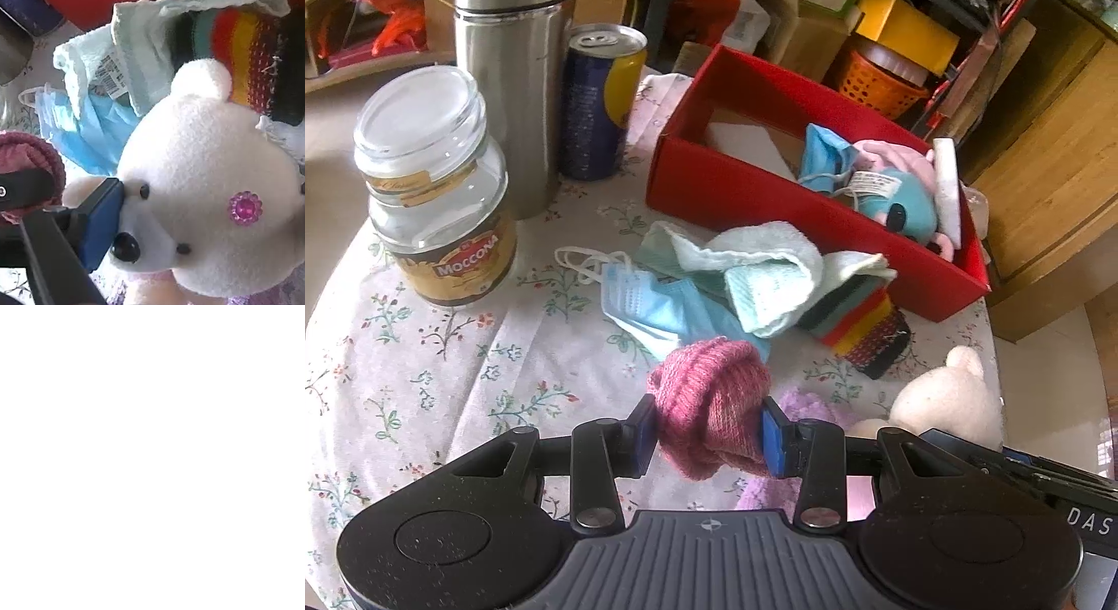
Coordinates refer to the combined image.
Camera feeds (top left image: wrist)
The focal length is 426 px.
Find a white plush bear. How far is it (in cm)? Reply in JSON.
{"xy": [212, 185], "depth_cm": 11.6}
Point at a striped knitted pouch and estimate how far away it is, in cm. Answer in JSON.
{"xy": [252, 54], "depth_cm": 23.0}
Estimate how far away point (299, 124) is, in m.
0.243
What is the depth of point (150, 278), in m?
0.123
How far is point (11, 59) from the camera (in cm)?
37.0
